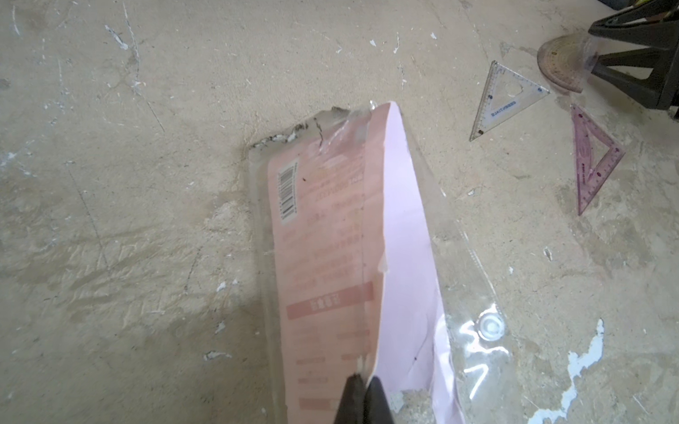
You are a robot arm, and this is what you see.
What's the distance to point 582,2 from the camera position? About 41.2 cm.
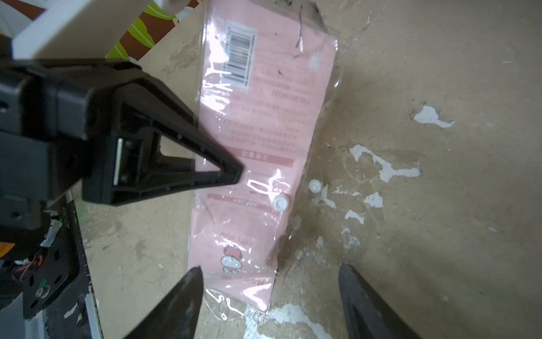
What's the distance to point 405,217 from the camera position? About 15.9 cm.
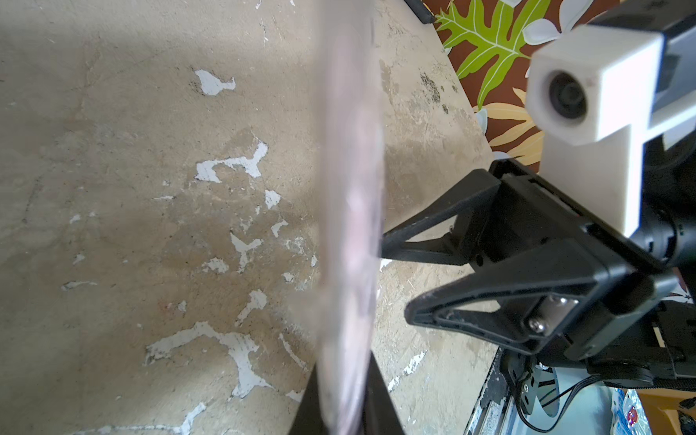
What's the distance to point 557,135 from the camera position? About 11.8 cm.
